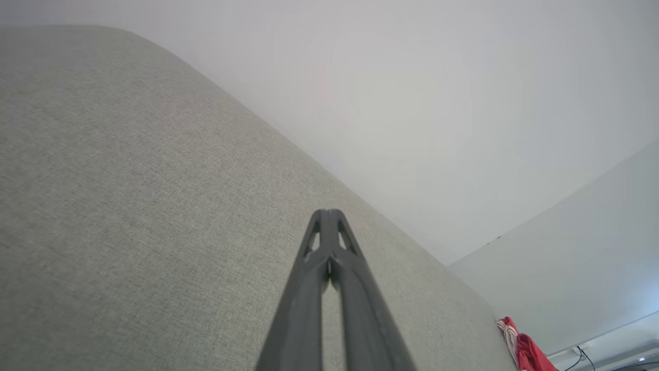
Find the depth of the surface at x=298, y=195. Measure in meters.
0.317
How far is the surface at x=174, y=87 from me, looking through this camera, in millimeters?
313
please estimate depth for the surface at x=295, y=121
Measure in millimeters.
561
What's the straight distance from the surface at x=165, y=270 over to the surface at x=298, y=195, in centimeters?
17.0
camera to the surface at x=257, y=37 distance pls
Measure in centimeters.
48.0
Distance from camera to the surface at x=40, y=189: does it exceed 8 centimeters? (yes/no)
yes
